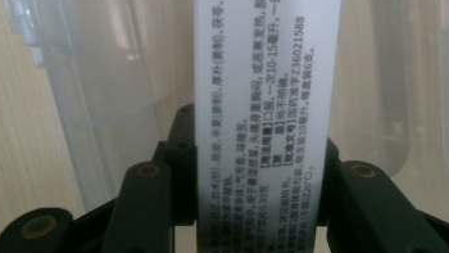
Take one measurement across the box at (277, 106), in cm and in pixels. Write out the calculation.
Real span ≈ 3.2 cm
Endpoints: (195, 106), (330, 106)
Span in pixels = 330 − 195 = 135 px
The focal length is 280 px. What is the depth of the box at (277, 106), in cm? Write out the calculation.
Depth = focal length × real span / span in pixels = 280 × 3.2 / 135 = 6.6 cm
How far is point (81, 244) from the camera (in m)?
0.07
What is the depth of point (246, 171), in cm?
6.8
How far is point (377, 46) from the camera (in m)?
0.19
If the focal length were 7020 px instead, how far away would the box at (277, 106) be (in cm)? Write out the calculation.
Depth = focal length × real span / span in pixels = 7020 × 3.2 / 135 = 166.4 cm
